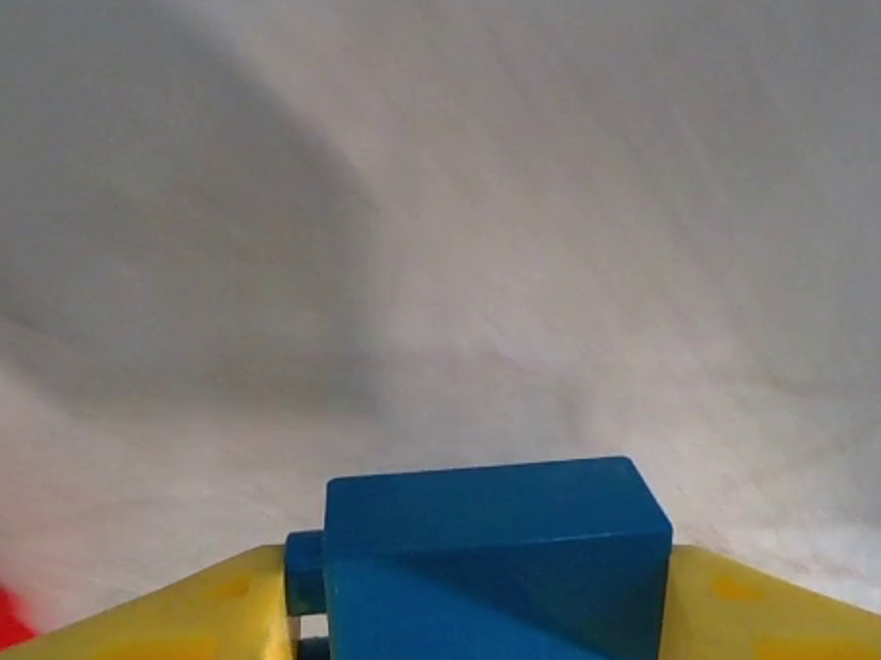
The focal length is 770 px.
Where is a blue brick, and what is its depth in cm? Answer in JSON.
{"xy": [495, 594], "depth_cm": 8.3}
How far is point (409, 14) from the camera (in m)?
0.092
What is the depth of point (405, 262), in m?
0.102
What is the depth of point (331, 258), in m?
0.101
